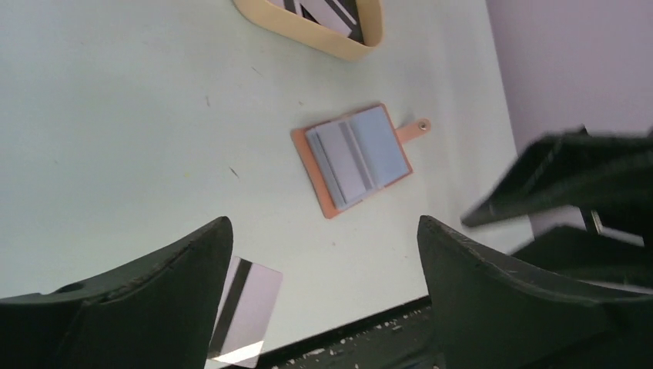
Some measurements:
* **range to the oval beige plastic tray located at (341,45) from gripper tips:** 11.7 inches
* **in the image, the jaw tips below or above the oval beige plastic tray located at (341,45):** below
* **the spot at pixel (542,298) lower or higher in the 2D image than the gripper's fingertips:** lower
